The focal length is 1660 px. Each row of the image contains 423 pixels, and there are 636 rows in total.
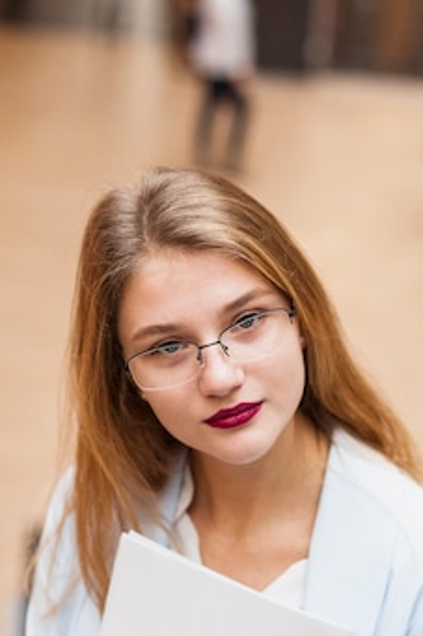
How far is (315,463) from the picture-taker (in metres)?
1.87

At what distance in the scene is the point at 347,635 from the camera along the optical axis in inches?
64.6

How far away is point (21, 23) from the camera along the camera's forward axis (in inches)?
604

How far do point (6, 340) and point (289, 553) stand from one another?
616cm

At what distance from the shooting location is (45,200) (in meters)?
10.3

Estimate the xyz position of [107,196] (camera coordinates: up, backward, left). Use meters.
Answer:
(0.13, -1.81, 0.11)

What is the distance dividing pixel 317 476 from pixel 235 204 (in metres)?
0.33

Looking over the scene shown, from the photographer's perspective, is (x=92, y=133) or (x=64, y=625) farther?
(x=92, y=133)

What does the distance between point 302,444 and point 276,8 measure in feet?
41.1

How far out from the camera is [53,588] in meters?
1.91

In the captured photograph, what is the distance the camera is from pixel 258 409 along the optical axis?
1725mm

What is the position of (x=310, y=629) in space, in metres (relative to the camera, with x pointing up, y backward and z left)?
(-0.31, -1.67, -0.10)

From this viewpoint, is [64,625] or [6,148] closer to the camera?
[64,625]

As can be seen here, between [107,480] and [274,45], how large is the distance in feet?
41.2

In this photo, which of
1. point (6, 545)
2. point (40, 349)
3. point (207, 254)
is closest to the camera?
point (207, 254)

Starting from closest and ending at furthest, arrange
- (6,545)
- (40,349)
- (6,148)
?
(6,545)
(40,349)
(6,148)

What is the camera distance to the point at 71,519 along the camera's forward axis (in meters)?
1.94

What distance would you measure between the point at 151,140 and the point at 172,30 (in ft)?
12.7

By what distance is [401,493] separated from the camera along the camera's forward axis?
1.80 m

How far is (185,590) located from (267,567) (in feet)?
0.44

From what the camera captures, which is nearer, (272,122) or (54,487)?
(54,487)

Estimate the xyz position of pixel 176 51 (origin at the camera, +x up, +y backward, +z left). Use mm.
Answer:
(2349, -14645, 312)

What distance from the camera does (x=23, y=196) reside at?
10.3 m
